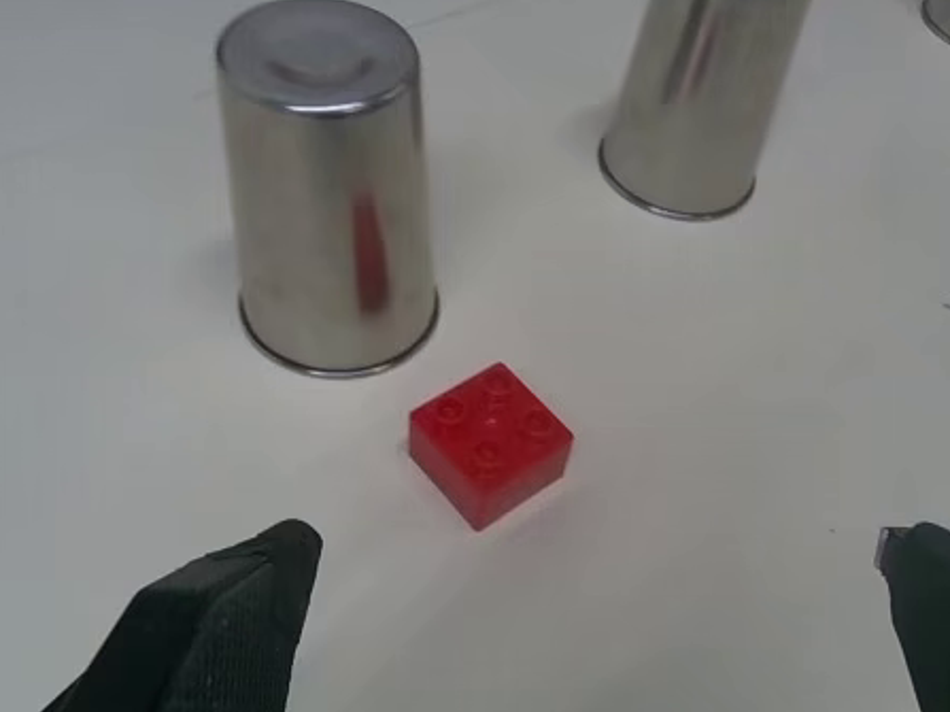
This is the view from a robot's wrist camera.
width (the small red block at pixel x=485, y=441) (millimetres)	35
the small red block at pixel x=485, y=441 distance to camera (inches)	8.5
